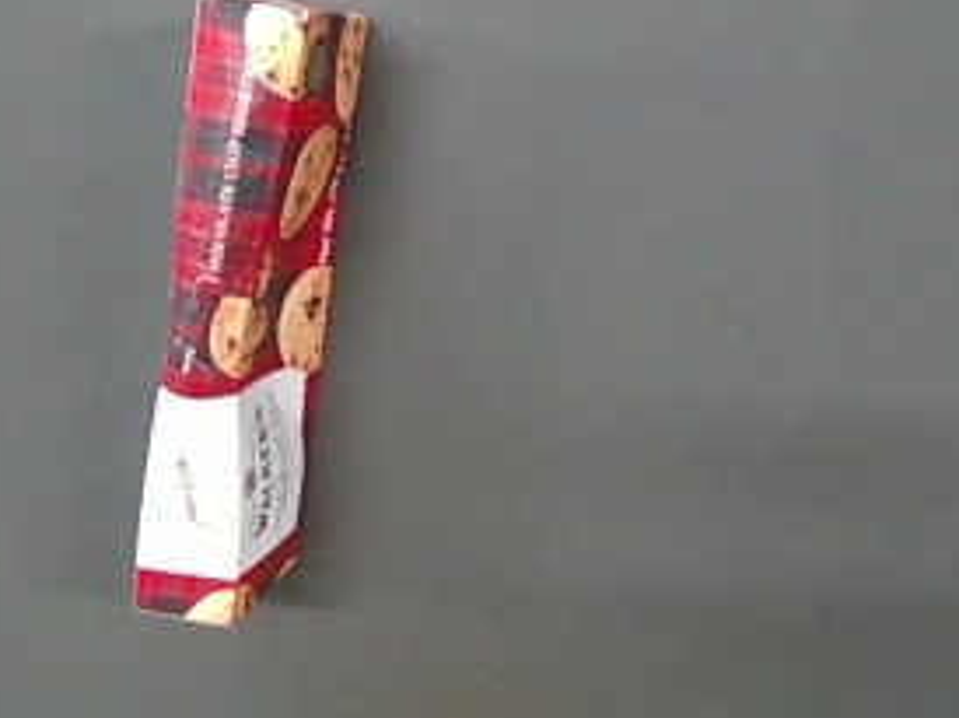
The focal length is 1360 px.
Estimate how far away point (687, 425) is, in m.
0.57
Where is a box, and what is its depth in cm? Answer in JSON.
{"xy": [274, 89], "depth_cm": 46.2}
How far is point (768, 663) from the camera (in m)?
0.59
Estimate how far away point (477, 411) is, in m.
0.57
